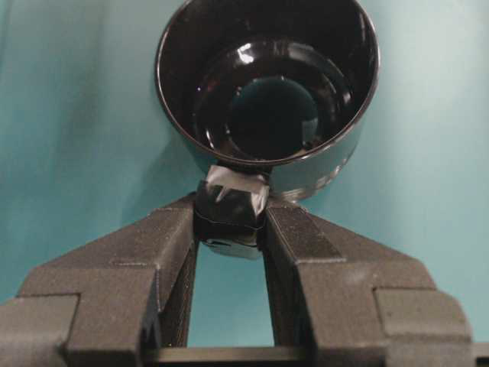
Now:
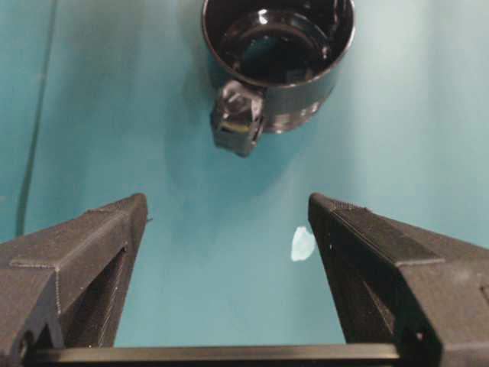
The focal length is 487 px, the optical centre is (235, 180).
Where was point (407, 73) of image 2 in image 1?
[457, 119]
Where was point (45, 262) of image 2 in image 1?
on the gripper
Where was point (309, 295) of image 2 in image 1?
out of view
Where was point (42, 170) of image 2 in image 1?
out of view
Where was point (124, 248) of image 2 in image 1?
on the gripper
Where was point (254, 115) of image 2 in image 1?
[252, 210]
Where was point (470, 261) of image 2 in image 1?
on the gripper
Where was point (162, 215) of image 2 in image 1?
hidden
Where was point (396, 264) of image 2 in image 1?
on the gripper
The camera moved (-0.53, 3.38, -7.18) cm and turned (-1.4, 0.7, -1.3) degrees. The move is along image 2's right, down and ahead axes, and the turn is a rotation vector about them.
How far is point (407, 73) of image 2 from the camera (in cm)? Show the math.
Match in image 1: (457, 119)
Lens distortion: small
Without the rotation = (457, 119) rotated by (1.4, -0.7, 1.3) degrees = (452, 112)
Parallax in x = 452 − 407 = 45 px
Pixels from centre = 452 − 235 = 217 px
Depth = (focal length × move right − pixels from centre × move ahead) / parallax = (487 × (-0.53) − 217 × (-7.18)) / 45 = (-258.11 − (-1558.06)) / 45 = 1299.95 / 45 = 28.9 cm
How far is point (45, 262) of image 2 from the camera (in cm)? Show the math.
Match in image 1: it moves with the camera, so can't triangulate
Depth by eye ≈ 9.8 cm
